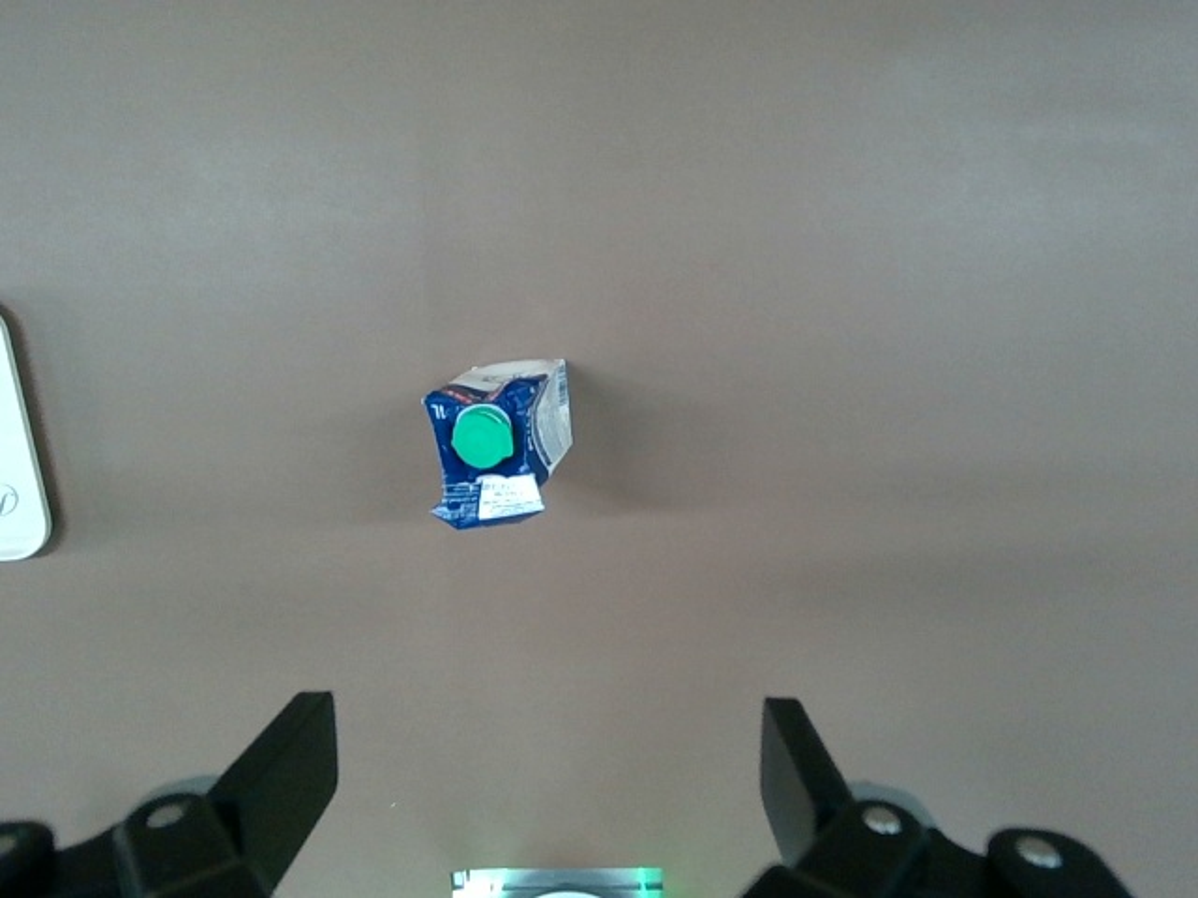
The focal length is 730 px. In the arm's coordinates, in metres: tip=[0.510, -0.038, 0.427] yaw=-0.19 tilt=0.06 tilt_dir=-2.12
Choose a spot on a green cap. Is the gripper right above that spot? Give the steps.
Green cap: at (483, 440)
Spot straight below the gripper: (596, 433)
Error right in the image: about -0.057 m
Error up in the image: about 0.027 m
Image right, in the arm's axes = (cos(yaw), sin(yaw)) = (cos(-0.19), sin(-0.19)) = (0.982, -0.189)
Image up, in the arm's axes = (-sin(yaw), cos(yaw)) = (0.189, 0.982)
Move = error right * image right + error up * image up = -0.057 * (0.982, -0.189) + 0.027 * (0.189, 0.982) = (-0.051, 0.037) m
Target = tip + move = (0.510, -0.038) + (-0.051, 0.037) = (0.459, -0.001) m
Distance to move = sqrt((-0.051)^2 + 0.037^2) = 0.063 m
Lined up (within 0.02 m)? 0.063 >= 0.02, so no
